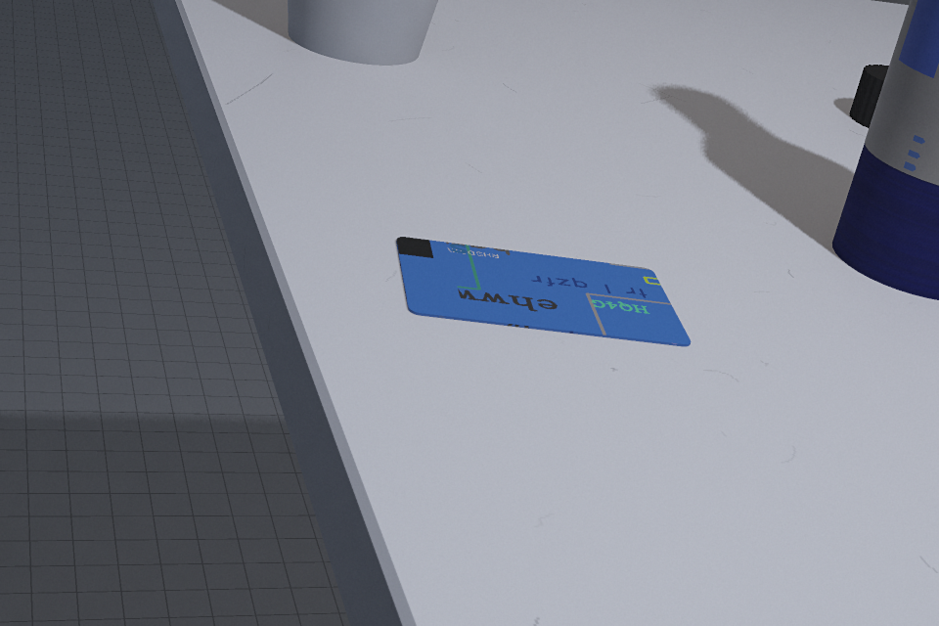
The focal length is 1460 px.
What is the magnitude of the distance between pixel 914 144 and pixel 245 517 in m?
1.502

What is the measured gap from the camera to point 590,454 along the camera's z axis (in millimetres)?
368

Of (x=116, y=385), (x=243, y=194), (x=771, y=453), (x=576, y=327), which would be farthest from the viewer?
(x=116, y=385)

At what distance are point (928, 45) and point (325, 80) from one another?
241mm

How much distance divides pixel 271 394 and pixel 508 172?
168.4cm

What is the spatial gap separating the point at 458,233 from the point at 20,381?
1.731m

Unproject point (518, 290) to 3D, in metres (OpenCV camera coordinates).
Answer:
(0.015, -0.007, 0.447)

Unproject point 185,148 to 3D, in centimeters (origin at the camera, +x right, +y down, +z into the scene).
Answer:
(-58.7, -34.0, 302.1)

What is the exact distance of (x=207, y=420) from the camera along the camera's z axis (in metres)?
2.090

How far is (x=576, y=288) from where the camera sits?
0.457 meters

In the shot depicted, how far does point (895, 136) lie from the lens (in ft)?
1.641

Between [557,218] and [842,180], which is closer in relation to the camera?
[557,218]

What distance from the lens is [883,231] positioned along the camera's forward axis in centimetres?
50.8

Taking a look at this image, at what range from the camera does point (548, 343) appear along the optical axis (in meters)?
0.420

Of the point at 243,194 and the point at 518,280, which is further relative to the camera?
the point at 243,194

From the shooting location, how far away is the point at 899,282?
0.510 m

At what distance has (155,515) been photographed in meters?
1.860

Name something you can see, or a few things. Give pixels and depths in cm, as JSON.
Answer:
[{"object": "card", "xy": [537, 291], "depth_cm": 44.9}]
